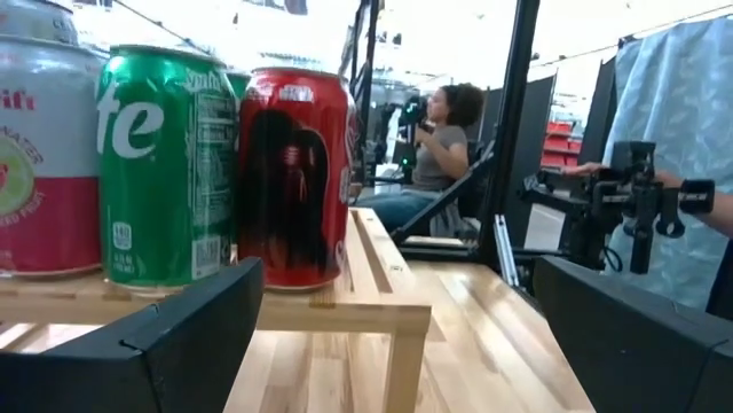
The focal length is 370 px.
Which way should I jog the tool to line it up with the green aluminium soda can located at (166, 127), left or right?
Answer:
left
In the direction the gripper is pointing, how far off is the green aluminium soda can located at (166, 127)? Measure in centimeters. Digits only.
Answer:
7.5
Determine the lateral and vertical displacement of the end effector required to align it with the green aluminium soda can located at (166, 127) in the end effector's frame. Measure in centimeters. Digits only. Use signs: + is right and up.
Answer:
-10.3, 3.3
